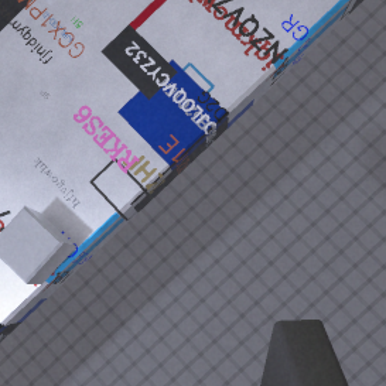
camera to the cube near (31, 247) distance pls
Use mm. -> 220
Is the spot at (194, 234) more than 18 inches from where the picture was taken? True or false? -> True.
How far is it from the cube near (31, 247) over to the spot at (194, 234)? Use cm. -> 83.0
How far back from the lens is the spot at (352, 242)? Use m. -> 1.037
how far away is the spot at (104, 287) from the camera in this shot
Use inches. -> 40.4
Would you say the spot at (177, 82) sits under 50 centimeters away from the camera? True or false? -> True.
